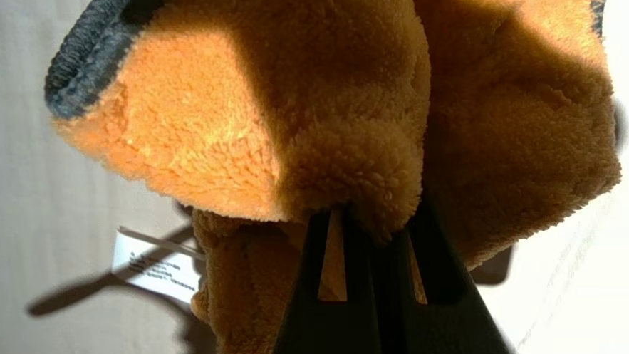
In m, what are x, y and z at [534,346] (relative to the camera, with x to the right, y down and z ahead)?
(0.092, 0.071, 0.189)

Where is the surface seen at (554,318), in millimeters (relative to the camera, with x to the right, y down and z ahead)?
(97, 57, 183)

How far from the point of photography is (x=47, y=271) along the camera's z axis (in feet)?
0.635

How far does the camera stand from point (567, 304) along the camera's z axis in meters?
0.180

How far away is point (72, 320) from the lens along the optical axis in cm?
20.4

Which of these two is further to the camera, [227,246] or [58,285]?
[58,285]

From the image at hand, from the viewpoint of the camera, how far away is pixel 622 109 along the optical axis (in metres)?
0.150

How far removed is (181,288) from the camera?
0.191 m

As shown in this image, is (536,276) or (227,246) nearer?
(227,246)

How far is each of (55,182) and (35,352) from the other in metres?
0.093

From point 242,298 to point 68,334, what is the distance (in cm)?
11.6

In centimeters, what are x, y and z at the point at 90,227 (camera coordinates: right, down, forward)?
(-8.7, 2.0, 18.3)

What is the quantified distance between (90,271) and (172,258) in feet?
0.121

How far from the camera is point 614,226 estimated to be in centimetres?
16.6

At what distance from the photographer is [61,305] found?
0.658 ft

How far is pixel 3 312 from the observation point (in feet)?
0.673

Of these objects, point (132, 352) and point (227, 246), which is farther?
point (132, 352)

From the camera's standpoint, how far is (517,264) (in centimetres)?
17.5

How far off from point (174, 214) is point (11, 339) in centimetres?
10.8

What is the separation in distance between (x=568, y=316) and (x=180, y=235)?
15.8 cm

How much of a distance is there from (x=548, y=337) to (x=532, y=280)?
31 millimetres
